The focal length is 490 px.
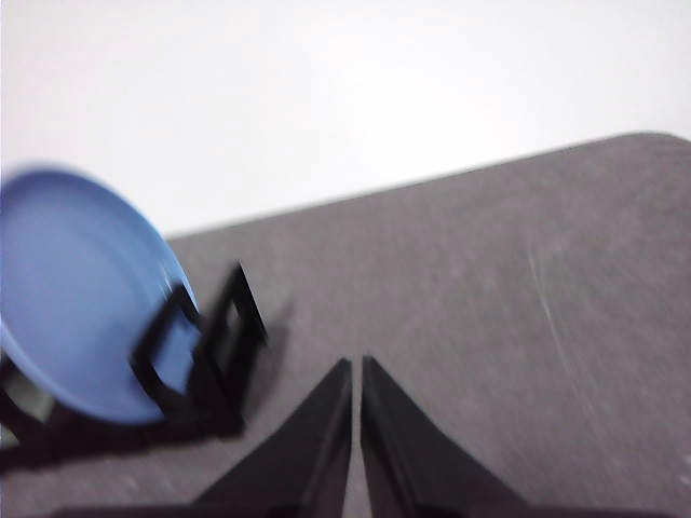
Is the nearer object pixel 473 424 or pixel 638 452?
pixel 638 452

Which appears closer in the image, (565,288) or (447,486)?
(447,486)

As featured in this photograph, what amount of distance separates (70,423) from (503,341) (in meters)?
0.341

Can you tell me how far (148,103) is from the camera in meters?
0.677

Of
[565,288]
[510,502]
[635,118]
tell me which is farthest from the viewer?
[635,118]

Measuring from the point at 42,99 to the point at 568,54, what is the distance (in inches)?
28.40

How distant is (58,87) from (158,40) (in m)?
0.155

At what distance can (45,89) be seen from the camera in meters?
0.663

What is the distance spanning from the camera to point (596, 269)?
0.433 m

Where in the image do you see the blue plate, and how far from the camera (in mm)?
[76,291], 367 mm

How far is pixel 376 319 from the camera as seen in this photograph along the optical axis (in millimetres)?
439

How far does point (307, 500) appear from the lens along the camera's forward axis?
2.71 inches

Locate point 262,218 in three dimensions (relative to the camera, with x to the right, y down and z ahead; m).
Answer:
(-0.138, -0.059, 0.737)

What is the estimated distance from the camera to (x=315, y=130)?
701mm

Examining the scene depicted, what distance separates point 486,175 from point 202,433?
520 mm

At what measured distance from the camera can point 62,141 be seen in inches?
27.41

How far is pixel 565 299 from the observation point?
15.94 inches

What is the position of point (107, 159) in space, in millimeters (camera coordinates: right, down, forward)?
(-358, -143, 710)
